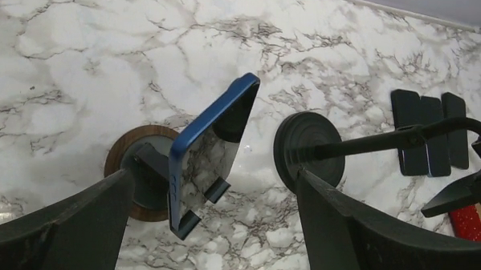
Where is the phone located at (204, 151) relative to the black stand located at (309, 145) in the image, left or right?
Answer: left
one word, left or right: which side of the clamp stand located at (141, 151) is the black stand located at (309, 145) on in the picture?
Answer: right
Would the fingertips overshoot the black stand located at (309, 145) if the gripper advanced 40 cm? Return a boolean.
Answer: True
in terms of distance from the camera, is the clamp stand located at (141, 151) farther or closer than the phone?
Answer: farther
